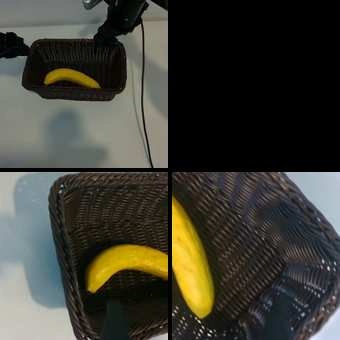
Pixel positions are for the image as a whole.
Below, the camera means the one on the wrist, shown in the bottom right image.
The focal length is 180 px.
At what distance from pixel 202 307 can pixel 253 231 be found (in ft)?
0.39

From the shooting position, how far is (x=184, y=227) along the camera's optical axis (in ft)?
0.67

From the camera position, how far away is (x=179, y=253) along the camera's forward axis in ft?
0.68

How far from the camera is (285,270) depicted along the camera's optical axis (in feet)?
0.81

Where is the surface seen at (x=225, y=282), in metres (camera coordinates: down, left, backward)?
(0.038, 0.043, -0.255)

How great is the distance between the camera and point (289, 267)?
242 millimetres

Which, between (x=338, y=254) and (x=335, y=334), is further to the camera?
(x=335, y=334)

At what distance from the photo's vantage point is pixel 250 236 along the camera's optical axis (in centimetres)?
24.7

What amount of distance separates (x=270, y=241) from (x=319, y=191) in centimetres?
11.5

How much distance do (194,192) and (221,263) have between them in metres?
0.10

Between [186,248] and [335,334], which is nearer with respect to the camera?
[186,248]

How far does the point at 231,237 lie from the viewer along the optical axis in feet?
0.81

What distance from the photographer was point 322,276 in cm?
19.0

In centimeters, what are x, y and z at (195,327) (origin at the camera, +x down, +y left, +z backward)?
(10.2, 8.5, -26.1)

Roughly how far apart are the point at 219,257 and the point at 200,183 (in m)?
0.10

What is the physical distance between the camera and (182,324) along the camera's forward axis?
260 millimetres

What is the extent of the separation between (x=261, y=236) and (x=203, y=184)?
101 mm

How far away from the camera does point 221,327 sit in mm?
262

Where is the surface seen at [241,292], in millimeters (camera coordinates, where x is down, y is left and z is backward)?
(53, 21, -258)

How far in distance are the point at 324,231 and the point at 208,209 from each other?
0.15 metres

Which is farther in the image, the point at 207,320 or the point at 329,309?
the point at 207,320
